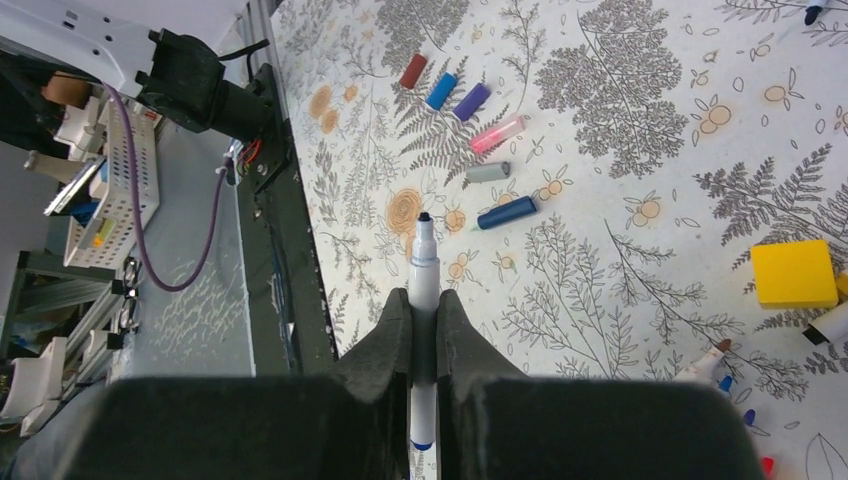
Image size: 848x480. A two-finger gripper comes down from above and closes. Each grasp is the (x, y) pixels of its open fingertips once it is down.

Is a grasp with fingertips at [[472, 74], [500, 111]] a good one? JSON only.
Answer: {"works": true}

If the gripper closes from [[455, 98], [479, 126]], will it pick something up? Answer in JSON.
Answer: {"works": true}

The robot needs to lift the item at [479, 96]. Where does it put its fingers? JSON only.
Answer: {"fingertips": [[457, 93], [488, 117]]}

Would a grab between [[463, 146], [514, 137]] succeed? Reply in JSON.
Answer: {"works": true}

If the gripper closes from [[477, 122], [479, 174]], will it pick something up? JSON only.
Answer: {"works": false, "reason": "blocked"}

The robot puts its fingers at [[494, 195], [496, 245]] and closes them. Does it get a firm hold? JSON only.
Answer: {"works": true}

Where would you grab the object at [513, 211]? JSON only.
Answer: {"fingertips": [[505, 194], [512, 237]]}

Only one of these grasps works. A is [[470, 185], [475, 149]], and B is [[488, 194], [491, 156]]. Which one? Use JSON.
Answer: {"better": "B", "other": "blocked"}

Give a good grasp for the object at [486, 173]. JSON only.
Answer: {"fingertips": [[489, 195], [490, 156]]}

